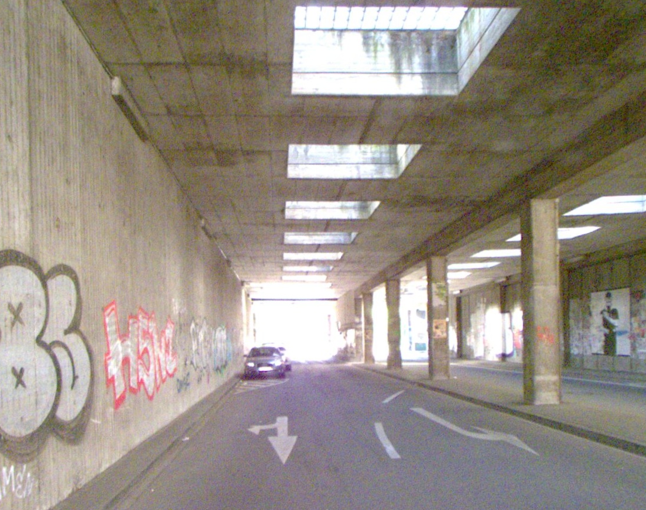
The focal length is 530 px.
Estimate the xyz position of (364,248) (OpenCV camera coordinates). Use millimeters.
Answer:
(1348, -149, 19362)

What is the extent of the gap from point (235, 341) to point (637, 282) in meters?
16.4

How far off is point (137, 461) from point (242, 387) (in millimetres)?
12381

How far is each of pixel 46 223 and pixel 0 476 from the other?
2.28 meters

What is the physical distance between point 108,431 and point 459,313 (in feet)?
121

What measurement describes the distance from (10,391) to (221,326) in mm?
14813

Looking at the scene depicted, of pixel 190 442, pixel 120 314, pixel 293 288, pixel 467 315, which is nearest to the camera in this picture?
pixel 120 314

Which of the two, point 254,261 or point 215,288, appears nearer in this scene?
point 215,288

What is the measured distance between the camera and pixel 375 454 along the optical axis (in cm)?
740

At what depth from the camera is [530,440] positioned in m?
8.16

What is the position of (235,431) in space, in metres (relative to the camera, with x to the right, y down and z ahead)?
(-1.69, 3.34, 9.60)

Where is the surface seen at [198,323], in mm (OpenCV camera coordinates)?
(-3297, 1763, 13477)

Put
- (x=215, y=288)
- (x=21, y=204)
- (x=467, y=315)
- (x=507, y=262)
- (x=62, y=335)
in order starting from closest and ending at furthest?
(x=21, y=204) → (x=62, y=335) → (x=215, y=288) → (x=507, y=262) → (x=467, y=315)

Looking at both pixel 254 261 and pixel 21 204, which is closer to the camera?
pixel 21 204

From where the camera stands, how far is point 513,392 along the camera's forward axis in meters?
15.1

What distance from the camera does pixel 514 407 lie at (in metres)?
11.1

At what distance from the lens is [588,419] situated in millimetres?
9397

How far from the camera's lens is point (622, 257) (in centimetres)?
2167

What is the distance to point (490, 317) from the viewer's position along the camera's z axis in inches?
1374

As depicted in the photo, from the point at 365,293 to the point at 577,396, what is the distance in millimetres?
18302

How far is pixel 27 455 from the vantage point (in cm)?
403

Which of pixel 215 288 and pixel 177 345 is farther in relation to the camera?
pixel 215 288

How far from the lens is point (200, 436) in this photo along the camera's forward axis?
9230mm
